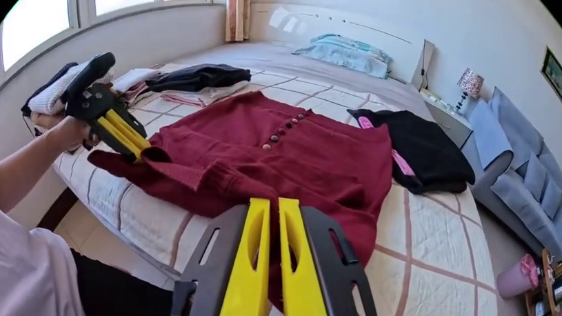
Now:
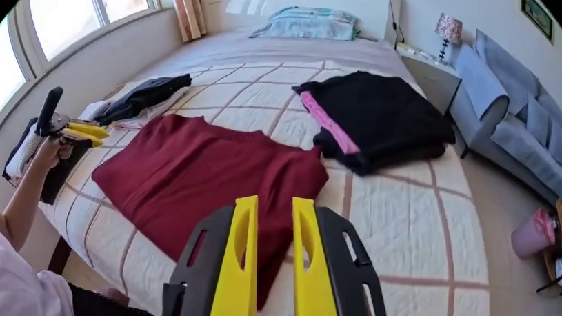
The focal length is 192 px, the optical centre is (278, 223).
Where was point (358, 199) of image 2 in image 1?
[414, 211]
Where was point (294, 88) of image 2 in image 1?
[349, 111]
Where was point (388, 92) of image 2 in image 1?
[428, 133]
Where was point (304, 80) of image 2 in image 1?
[356, 106]
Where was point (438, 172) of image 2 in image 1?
[461, 204]
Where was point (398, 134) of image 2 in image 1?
[441, 169]
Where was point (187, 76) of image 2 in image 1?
[248, 71]
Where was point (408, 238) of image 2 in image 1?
[448, 245]
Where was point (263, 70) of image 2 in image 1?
[317, 87]
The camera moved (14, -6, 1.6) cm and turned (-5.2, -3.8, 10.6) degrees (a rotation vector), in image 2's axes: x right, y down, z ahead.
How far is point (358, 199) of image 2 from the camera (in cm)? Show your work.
Same point in image 1: (414, 211)
Lens distortion: too large to triangulate
Estimated depth ≈ 26.0 cm
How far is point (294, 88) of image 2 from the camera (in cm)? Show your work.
Same point in image 1: (349, 111)
Lens distortion: too large to triangulate
Estimated depth ≈ 45.6 cm
